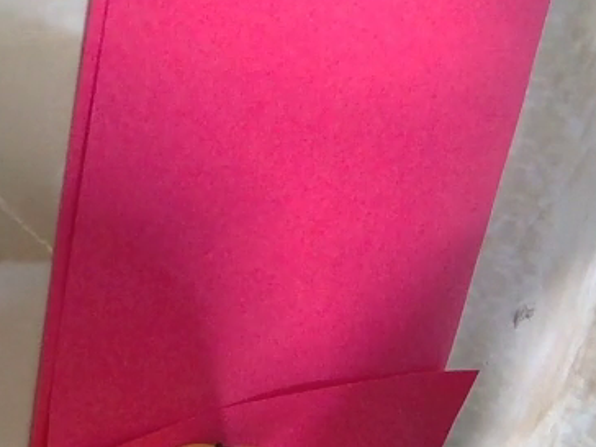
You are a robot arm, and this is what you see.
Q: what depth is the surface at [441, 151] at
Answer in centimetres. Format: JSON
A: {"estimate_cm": 12.1}
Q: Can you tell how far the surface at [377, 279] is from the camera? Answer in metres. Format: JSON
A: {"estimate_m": 0.115}
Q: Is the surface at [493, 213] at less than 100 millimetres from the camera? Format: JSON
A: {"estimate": false}
